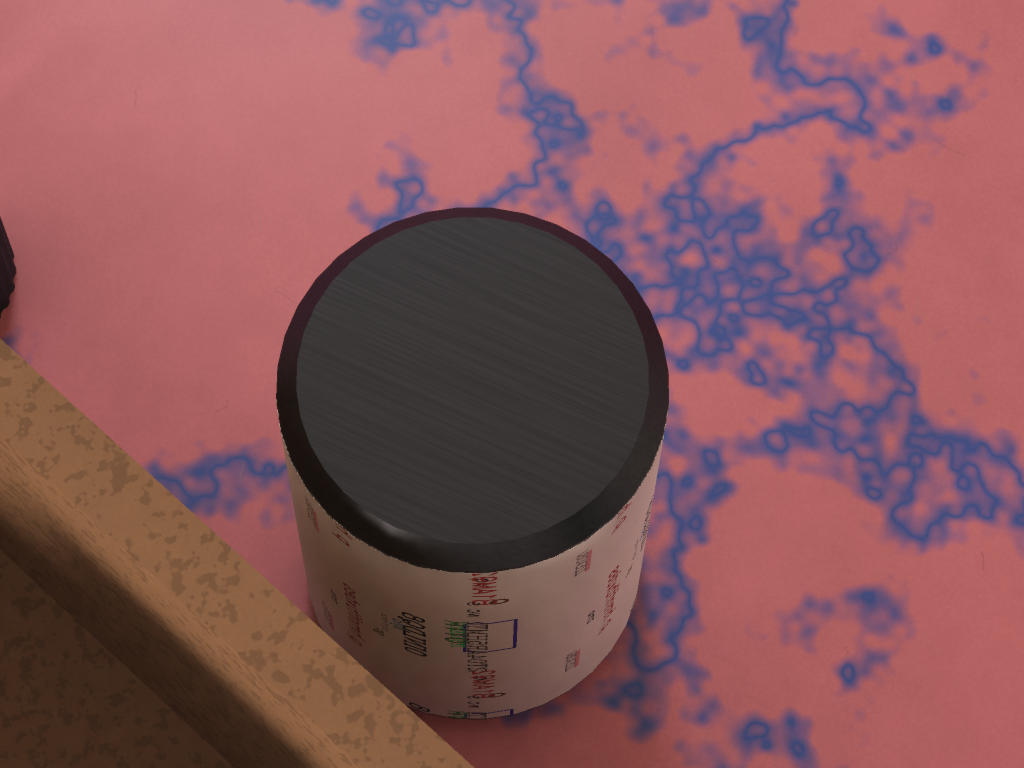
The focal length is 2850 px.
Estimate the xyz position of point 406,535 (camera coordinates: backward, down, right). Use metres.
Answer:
(-0.520, 0.028, -0.019)

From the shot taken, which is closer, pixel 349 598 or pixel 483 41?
pixel 349 598

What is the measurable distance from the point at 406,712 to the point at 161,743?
5.20 inches

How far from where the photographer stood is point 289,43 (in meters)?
0.682

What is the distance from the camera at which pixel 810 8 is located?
68.7 cm

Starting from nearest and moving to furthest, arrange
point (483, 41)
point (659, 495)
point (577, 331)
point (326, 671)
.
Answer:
point (326, 671) → point (577, 331) → point (659, 495) → point (483, 41)

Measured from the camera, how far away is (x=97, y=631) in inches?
24.11

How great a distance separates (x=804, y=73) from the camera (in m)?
0.681

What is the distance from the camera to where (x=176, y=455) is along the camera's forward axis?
642mm

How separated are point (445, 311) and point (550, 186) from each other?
0.453 ft

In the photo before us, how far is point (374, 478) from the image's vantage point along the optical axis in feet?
1.718

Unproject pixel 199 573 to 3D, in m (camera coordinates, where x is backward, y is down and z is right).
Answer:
(-0.506, 0.034, -0.056)

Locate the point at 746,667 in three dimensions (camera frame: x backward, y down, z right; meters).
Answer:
(-0.625, 0.062, 0.052)

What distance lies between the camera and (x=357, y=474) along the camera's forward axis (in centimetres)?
52.4

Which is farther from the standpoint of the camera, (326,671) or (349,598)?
(349,598)

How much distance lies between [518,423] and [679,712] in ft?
0.389

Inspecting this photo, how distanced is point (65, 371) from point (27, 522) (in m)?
0.085

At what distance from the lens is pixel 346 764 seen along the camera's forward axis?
503 mm

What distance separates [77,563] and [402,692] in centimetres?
8.3

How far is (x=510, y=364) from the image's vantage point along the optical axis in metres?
0.533

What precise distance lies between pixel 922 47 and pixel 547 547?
217 millimetres

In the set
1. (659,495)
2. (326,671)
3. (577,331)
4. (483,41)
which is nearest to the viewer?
(326,671)

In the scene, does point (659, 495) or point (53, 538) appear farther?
point (659, 495)
